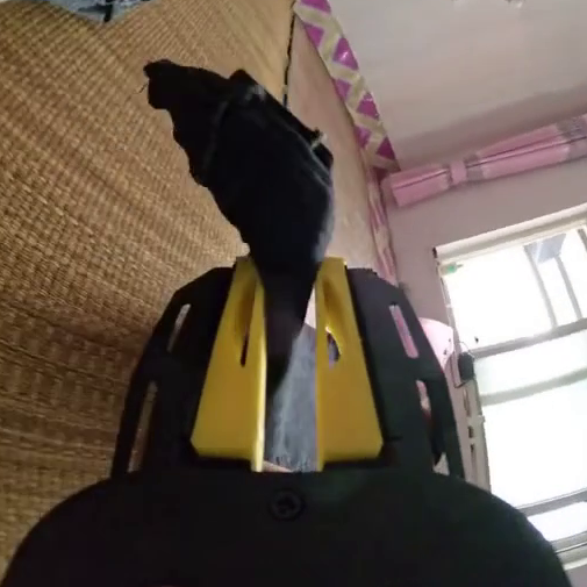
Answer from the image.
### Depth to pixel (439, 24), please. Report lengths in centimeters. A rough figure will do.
157 centimeters

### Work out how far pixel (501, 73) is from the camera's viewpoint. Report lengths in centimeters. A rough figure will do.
181 centimeters

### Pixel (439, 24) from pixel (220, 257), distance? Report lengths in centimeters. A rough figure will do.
231 centimeters

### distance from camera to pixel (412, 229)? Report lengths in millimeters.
2505 millimeters

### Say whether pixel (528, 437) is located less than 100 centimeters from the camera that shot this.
no

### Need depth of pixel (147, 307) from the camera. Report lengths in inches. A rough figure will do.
13 inches

